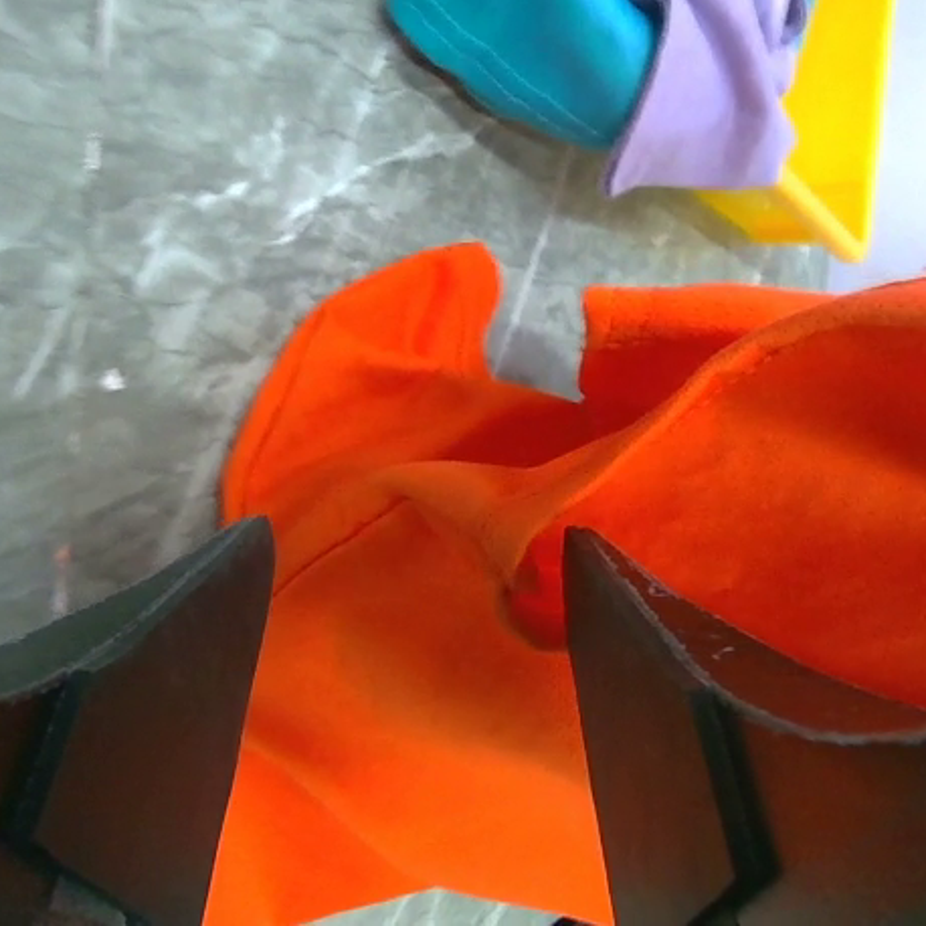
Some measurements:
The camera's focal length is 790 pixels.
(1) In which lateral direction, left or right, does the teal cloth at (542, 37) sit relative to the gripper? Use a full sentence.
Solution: To line up with the teal cloth at (542, 37), the gripper must shift right.
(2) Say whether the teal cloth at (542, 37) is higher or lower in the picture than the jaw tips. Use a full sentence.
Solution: In the picture, the teal cloth at (542, 37) appears higher than the jaw tips.
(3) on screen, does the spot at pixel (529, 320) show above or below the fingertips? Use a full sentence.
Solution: In the photo, the spot at pixel (529, 320) is above the fingertips.
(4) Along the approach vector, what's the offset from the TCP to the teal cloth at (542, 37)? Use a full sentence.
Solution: The forward distance from the fingertips along the gripper's pointing direction to the teal cloth at (542, 37) is 6.7 inches.
